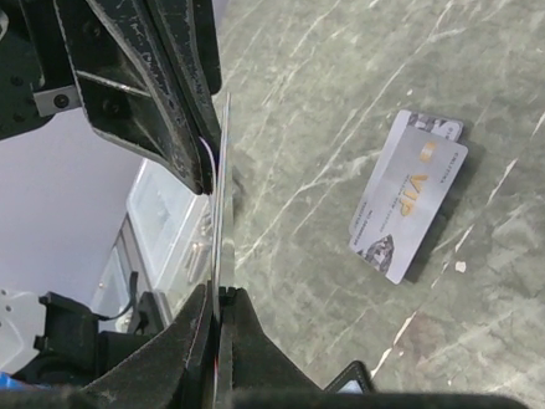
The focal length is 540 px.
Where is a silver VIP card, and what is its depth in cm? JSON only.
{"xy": [421, 158], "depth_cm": 31.7}
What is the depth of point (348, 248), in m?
0.371
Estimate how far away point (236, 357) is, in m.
0.092
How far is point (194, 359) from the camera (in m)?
0.090
